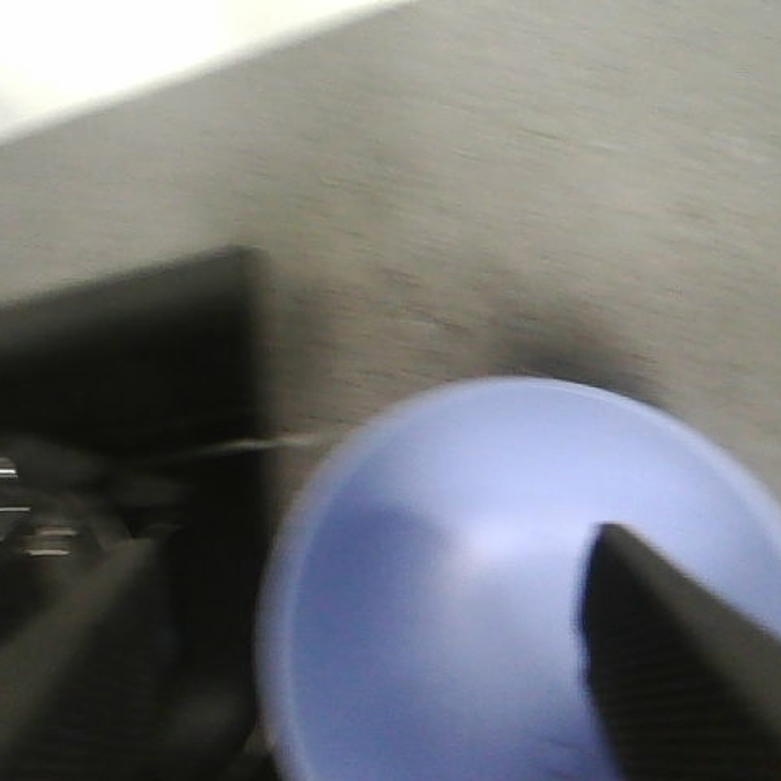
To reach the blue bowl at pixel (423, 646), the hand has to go right.
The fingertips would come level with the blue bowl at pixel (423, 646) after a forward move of 12.8 centimeters.
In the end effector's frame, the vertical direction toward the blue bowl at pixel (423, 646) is down.
